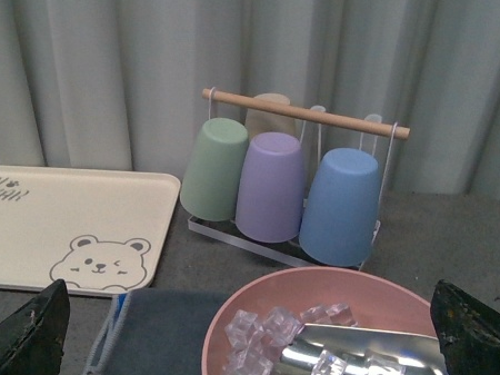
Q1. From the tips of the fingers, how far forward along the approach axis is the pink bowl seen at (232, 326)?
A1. 17.7 cm.

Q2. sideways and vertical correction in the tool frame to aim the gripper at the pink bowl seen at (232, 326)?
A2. Right 1.4 cm / down 20.0 cm.

